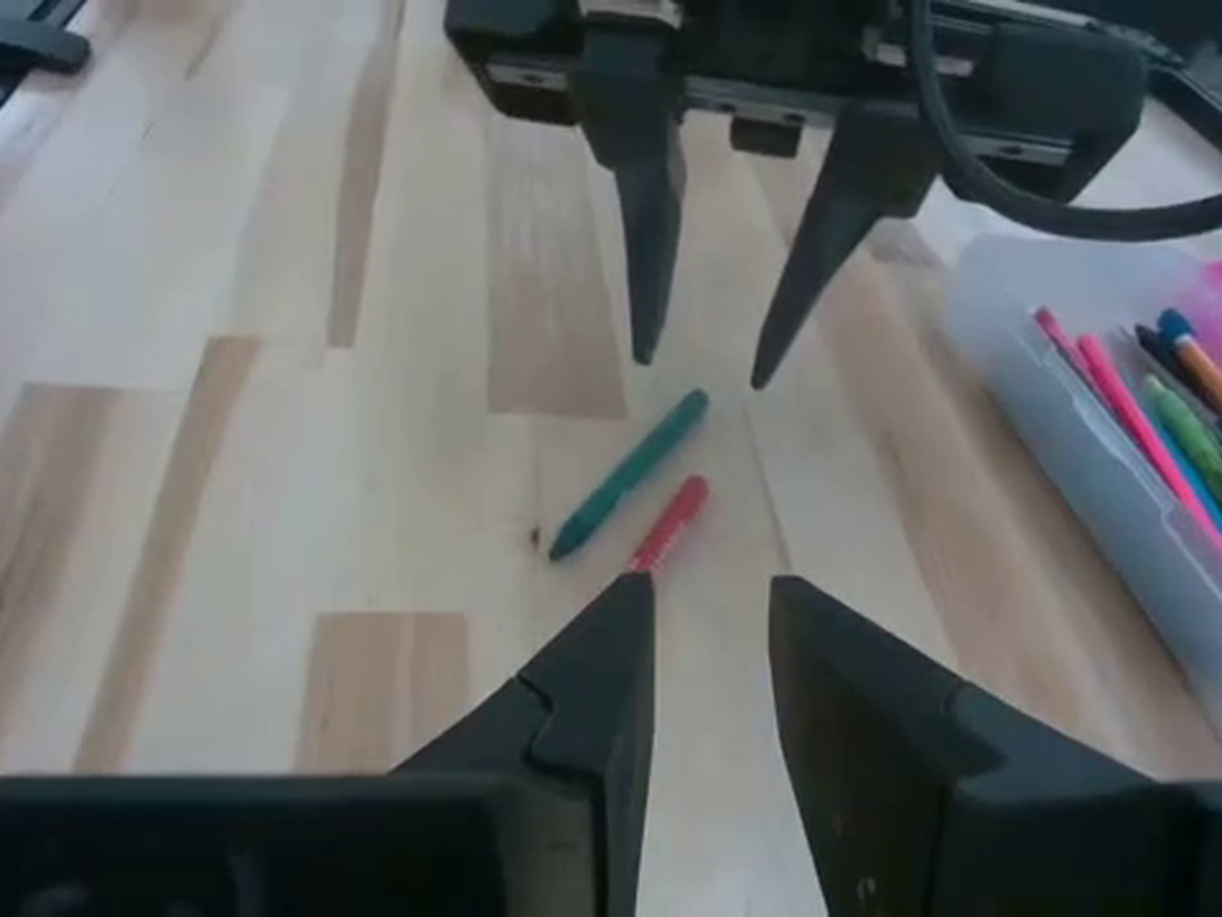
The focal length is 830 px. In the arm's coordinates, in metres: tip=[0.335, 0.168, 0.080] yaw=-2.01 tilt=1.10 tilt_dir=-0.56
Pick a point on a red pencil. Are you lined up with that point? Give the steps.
Red pencil: at (691, 497)
Where the gripper would land, going straight down: (580, 847)
Error right in the image ~ 0.029 m
Error up in the image ~ 0.103 m
Image right, in the arm's axes = (cos(yaw), sin(yaw)) = (cos(-2.01), sin(-2.01)) = (-0.425, -0.905)
Image up, in the arm's axes = (-sin(yaw), cos(yaw)) = (0.905, -0.425)
Move = error right * image right + error up * image up = 0.029 * (-0.425, -0.905) + 0.103 * (0.905, -0.425) = (0.081, -0.070) m
New position = tip + move = (0.335, 0.168) + (0.081, -0.070) = (0.416, 0.098) m
Length of the move = sqrt(0.081**2 + (-0.070)**2) = 0.107 m
Lined up (within 0.02 m)? 0.107 >= 0.02, so no
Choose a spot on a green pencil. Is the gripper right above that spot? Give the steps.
Green pencil: at (678, 421)
Where the gripper would land, going straight down: (580, 847)
Error right in the image ~ 0.026 m
Error up in the image ~ 0.138 m
Image right, in the arm's axes = (cos(yaw), sin(yaw)) = (cos(-2.01), sin(-2.01)) = (-0.425, -0.905)
Image up, in the arm's axes = (-sin(yaw), cos(yaw)) = (0.905, -0.425)
Move = error right * image right + error up * image up = 0.026 * (-0.425, -0.905) + 0.138 * (0.905, -0.425) = (0.114, -0.082) m
New position = tip + move = (0.335, 0.168) + (0.114, -0.082) = (0.449, 0.086) m
Length of the move = sqrt(0.114**2 + (-0.082)**2) = 0.140 m
Lined up (within 0.02 m)? 0.140 >= 0.02, so no
